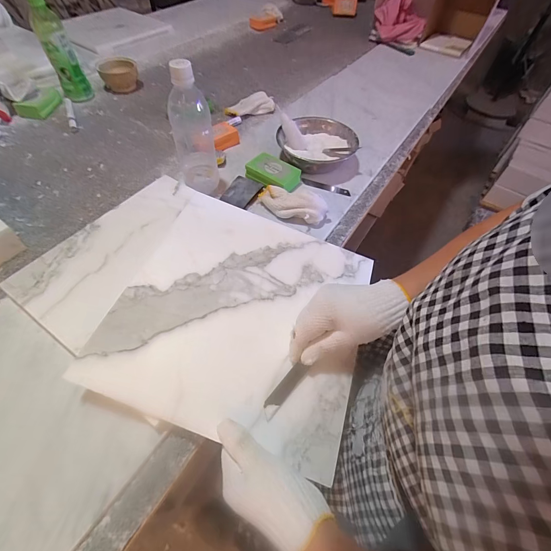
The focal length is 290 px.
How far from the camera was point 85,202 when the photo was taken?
1.766 ft

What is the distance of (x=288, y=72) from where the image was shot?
0.885 meters

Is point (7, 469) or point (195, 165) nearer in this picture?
point (7, 469)

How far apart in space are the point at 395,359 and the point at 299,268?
200 mm

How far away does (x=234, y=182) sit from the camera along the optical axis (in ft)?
1.809

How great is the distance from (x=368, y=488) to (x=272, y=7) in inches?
60.93

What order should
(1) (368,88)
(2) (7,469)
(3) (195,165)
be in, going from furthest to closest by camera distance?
(1) (368,88) > (3) (195,165) > (2) (7,469)

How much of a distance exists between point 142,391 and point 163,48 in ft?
3.636

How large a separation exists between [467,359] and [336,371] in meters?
0.218

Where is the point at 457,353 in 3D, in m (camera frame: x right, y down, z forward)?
(0.107, 0.046, 0.173)

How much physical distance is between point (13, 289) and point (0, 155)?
400 millimetres

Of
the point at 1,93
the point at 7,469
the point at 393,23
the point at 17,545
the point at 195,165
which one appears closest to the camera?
the point at 17,545

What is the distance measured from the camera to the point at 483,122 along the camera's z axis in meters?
2.216

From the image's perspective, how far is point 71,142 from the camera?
64.3 centimetres

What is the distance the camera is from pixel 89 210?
0.527 meters

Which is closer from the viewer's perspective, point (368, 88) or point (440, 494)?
point (440, 494)

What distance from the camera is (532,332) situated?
0.146 meters

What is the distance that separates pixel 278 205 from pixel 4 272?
43.4 centimetres

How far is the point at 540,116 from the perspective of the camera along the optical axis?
4.797 feet

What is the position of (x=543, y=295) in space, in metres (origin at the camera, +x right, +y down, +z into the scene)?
(0.142, 0.010, 0.155)

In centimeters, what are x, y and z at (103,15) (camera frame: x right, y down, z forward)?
(-59.3, -89.4, 98.7)

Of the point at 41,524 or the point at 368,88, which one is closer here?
the point at 41,524

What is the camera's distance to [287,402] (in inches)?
13.29
